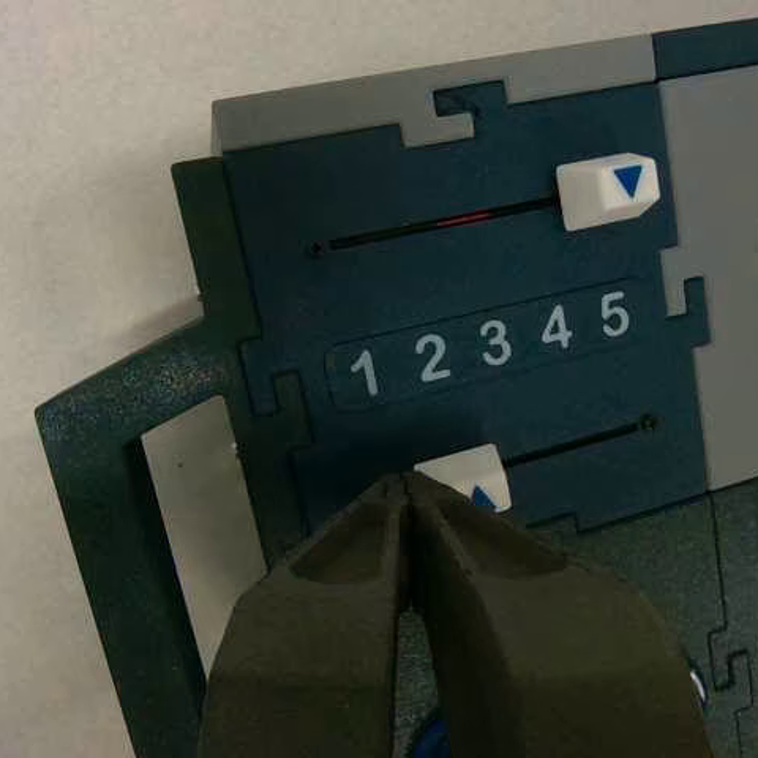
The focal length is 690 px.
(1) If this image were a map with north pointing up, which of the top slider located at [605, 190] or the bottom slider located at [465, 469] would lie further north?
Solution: the top slider
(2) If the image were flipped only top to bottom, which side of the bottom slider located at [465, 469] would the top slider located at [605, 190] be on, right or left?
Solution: right
